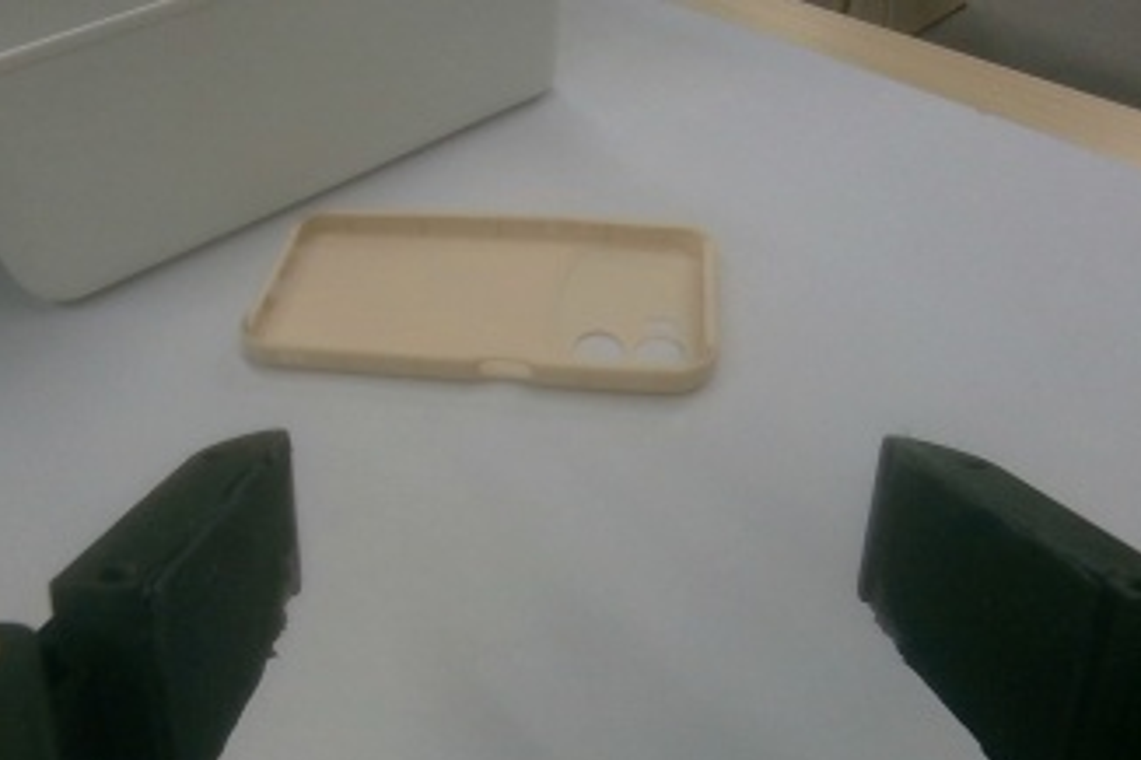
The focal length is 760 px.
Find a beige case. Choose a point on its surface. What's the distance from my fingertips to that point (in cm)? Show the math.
Where the fingertips would meet: at (570, 464), depth ~ 11.2 cm
Beige case: at (551, 302), depth ~ 28.0 cm
Ahead = object depth - fingertip depth = 28.0 - 11.2 = 16.8 cm
Right of the fingertips ~ 0.6 cm
Down from the fingertips ~ -4.9 cm
Straight-line distance = sqrt(ahead**2 + right**2 + down**2) = sqrt(16.8**2 + 0.6**2 + (-4.9)**2) = 17.5 cm
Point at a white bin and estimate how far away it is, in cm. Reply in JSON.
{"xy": [120, 124], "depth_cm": 26.5}
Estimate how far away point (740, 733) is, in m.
0.181
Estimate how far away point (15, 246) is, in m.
0.274
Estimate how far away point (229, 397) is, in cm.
26.1
